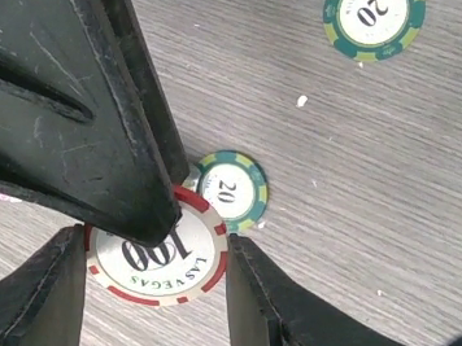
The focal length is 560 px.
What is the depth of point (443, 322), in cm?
24.4
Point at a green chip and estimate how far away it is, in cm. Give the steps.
Pixel: (375, 4)
Opposite edges: (323, 11), (425, 11)
Apparent size = 425 - 323 = 102 px
Physical size ≈ 3.9 cm
Distance from the camera = focal length × physical size / apparent size = 560 × 3.9 / 102 = 21.4 cm
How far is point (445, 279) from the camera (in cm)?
24.0
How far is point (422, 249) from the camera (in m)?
0.242
